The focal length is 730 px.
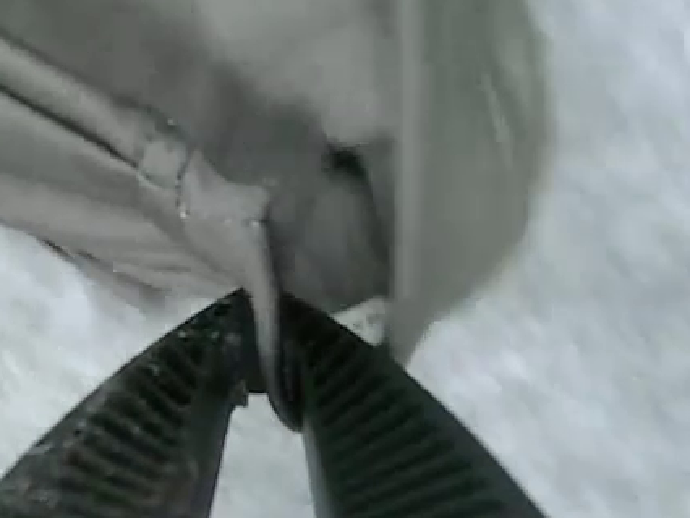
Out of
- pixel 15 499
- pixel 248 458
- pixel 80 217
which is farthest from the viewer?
pixel 248 458

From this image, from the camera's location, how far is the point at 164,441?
0.317 ft

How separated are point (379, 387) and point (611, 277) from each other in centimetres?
9.8

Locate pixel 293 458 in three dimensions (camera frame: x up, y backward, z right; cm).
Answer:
(-5.5, -20.4, -1.4)

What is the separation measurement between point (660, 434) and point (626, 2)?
4.58 inches

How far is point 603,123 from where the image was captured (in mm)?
170

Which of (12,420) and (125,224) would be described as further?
(12,420)

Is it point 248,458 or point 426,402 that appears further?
point 248,458

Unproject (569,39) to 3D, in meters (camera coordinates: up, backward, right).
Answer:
(0.047, -0.161, 0.048)

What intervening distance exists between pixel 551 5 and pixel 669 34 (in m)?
0.027

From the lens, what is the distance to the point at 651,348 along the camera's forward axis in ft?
0.645

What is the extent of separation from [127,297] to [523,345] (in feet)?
0.333

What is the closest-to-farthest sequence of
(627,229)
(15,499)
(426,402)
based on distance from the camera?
(15,499)
(426,402)
(627,229)

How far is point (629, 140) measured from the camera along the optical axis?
17.2 cm

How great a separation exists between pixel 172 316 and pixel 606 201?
0.353 ft

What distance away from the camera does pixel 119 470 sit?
3.57 inches

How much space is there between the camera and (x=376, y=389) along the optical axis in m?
0.111

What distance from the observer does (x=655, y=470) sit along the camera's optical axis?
0.704 ft

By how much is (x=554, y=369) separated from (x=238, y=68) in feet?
0.369

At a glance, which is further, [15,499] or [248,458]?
[248,458]

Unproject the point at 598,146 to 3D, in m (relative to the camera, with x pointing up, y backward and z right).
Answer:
(0.026, -0.172, 0.057)

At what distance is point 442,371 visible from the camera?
0.196 m

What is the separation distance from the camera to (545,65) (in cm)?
16.3
